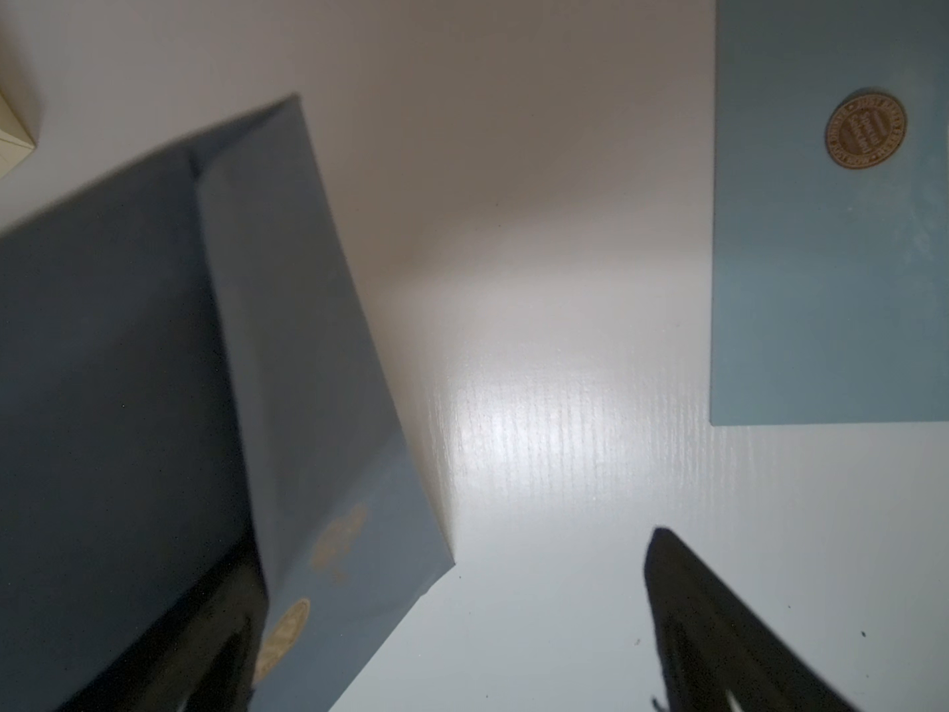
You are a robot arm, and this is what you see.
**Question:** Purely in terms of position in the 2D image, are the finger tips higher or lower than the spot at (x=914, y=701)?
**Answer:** higher

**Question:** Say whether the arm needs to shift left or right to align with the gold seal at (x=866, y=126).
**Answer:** right

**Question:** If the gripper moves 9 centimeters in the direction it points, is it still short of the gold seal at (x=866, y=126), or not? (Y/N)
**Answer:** Y

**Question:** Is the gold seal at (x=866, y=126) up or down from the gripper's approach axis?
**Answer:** up

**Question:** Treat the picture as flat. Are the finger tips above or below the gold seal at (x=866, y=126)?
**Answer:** below

